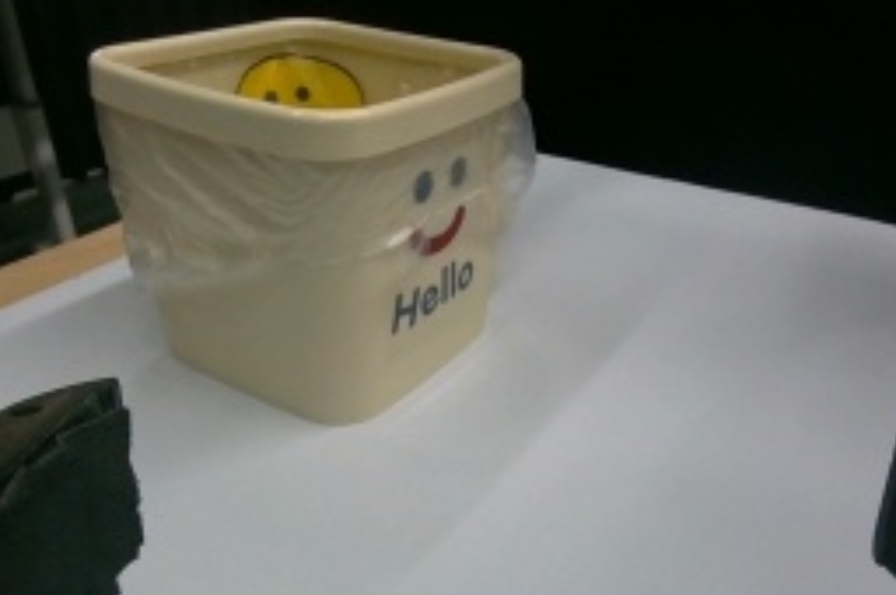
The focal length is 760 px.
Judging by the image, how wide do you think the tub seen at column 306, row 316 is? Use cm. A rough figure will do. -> 21
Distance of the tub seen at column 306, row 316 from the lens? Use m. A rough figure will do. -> 0.33
